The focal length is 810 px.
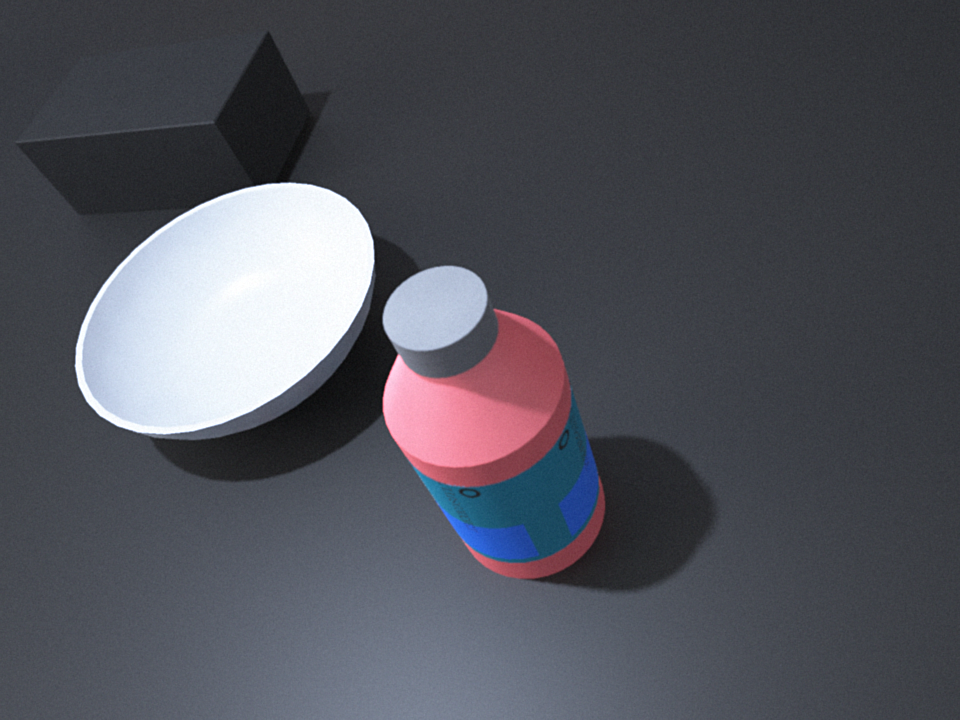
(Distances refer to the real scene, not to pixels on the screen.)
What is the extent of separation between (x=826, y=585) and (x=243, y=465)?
246 mm

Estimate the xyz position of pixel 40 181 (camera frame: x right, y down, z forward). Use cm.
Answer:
(-31.1, -12.6, 57.0)

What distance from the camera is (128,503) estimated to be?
0.373m

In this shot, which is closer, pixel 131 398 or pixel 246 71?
pixel 131 398

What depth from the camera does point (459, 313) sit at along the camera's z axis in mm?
218

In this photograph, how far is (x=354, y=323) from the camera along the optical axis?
13.63 inches

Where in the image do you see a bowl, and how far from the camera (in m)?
(229, 313), 0.426 m

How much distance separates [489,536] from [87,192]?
383mm

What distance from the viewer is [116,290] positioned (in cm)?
40.7

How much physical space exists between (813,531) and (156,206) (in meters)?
0.421

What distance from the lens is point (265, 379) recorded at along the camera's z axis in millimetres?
391

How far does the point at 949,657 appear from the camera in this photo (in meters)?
0.249

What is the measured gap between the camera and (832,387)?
0.313 metres

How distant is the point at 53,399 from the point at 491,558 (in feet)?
0.900

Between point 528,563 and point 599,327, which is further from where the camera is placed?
point 599,327

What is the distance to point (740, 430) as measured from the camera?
31.3 centimetres

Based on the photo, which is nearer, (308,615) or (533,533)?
(533,533)

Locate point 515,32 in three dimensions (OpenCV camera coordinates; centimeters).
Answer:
(2.3, -21.2, 52.1)
